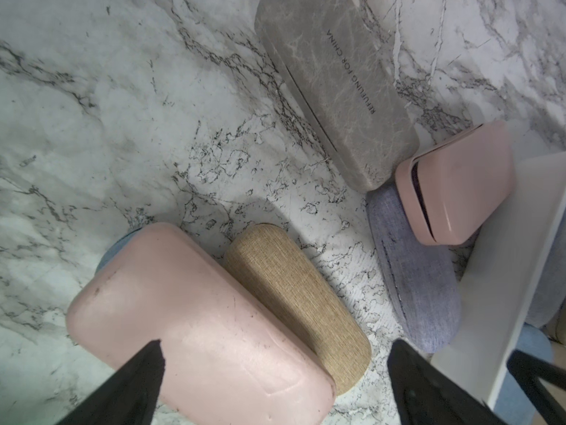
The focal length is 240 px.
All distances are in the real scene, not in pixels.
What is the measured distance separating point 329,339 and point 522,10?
1.320 ft

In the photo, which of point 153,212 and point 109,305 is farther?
point 153,212

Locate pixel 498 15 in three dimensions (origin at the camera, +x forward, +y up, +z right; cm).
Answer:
(28.3, 20.4, 23.5)

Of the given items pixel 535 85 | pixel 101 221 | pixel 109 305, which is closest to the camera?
pixel 109 305

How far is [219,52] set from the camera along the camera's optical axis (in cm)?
19.0

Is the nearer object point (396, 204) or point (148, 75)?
point (148, 75)

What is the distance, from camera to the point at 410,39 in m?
0.25

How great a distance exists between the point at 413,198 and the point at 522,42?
0.881ft

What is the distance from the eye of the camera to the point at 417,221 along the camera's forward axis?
198mm

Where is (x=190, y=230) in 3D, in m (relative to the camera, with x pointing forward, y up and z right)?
(0.190, -0.013, -0.074)

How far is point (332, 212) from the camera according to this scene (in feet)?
0.76

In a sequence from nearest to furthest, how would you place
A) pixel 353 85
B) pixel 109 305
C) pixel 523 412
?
pixel 109 305
pixel 353 85
pixel 523 412

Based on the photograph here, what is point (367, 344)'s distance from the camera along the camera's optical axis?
214 mm

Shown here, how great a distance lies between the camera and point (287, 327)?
0.18m

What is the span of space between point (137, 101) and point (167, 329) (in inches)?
5.85

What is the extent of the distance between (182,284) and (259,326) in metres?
0.05

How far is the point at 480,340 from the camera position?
227mm

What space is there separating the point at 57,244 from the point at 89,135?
0.246 feet

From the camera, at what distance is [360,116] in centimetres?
19.6

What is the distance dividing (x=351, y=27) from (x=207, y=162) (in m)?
0.15

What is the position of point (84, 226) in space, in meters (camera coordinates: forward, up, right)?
(0.166, -0.009, -0.142)

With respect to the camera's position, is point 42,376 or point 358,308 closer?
point 42,376

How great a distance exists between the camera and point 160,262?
0.404 feet
